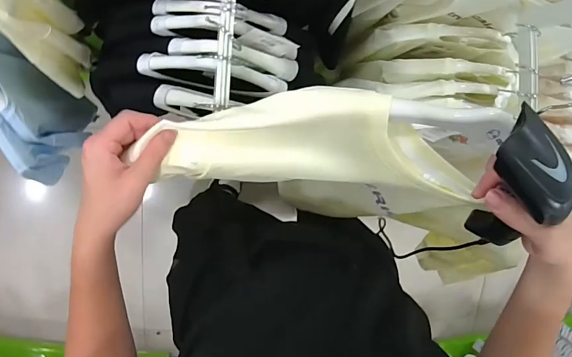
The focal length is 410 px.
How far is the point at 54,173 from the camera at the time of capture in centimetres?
62.0

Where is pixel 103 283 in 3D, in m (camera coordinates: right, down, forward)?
(-0.196, 0.112, 0.395)

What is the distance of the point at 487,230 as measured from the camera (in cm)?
40.3

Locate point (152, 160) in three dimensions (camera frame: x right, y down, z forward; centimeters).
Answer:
(-13.6, -1.9, 40.0)

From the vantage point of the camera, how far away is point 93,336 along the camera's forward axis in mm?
388

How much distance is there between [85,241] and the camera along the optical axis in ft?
1.23

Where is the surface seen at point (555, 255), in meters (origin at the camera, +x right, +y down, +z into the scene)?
(0.247, 0.066, 0.307)

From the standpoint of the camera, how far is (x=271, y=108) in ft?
1.19

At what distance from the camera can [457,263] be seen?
0.54 metres

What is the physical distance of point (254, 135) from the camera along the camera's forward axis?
388 millimetres

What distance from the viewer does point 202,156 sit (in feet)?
1.40

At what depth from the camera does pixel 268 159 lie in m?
0.41
